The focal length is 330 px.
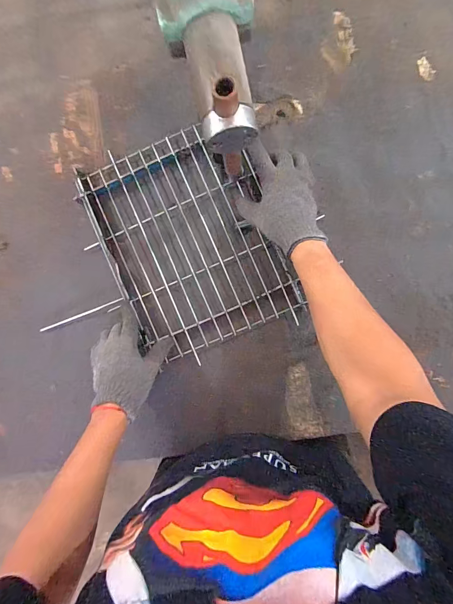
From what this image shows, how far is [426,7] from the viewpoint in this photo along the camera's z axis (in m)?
0.547

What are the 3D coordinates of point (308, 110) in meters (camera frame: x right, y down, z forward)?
(0.138, -0.322, 0.560)

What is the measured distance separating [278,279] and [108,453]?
358mm

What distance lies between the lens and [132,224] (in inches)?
22.47

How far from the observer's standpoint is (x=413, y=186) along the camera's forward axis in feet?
1.793

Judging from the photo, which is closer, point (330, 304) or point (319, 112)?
point (330, 304)

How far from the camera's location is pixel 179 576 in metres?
0.228

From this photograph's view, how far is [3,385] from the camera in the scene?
59.1 cm

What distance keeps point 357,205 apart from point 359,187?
3.1cm

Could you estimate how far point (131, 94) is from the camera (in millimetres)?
576

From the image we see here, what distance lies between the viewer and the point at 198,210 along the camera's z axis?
1.854 ft

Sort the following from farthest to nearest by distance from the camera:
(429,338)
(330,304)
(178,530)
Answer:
(429,338) > (330,304) > (178,530)

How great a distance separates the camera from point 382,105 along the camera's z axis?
55.4cm

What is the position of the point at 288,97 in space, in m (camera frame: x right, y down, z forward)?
(0.104, -0.345, 0.560)

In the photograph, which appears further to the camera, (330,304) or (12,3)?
(12,3)

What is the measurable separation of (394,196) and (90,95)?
1.801ft

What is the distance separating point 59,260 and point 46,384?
219mm

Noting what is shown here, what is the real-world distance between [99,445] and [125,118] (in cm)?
52.5

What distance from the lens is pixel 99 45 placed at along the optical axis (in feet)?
1.889

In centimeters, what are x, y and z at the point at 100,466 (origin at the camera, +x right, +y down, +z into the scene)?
(-16.5, 21.6, 43.5)

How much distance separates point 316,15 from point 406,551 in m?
0.729

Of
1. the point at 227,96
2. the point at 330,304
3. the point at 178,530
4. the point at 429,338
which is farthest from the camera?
the point at 429,338
